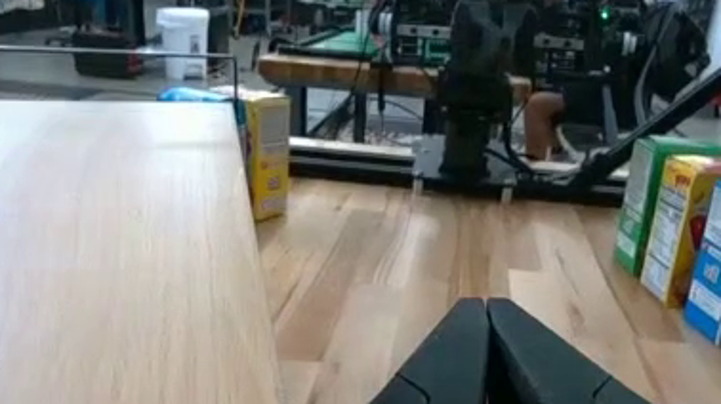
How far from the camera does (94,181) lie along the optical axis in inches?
11.43

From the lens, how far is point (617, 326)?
0.466 m

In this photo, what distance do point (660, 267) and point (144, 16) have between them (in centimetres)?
589.1

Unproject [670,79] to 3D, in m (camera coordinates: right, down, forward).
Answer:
(0.915, -0.365, 1.735)

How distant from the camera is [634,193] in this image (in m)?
0.547

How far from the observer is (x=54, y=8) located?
5.639m

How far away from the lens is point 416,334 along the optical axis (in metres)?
0.449

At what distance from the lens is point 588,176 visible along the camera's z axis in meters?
0.721

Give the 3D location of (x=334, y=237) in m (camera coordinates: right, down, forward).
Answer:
(-0.023, 0.035, 0.612)

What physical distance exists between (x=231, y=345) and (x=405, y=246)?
43.3 cm

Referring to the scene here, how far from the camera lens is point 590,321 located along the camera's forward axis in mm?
472

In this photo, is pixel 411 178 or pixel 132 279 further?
pixel 411 178

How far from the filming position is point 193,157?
0.333 meters

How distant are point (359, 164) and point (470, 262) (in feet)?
0.856

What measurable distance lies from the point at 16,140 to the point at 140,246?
0.164 metres

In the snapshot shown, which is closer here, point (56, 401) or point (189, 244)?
point (56, 401)

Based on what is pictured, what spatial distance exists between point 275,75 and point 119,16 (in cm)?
449.5

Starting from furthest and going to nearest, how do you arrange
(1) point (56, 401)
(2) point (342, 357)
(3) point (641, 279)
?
(3) point (641, 279) > (2) point (342, 357) > (1) point (56, 401)

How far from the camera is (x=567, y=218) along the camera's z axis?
68.7 cm

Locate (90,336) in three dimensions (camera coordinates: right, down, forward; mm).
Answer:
(-72, 36, 174)

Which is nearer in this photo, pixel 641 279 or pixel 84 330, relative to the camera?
pixel 84 330

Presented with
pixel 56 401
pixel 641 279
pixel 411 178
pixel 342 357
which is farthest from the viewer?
pixel 411 178

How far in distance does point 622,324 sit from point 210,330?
0.389 m
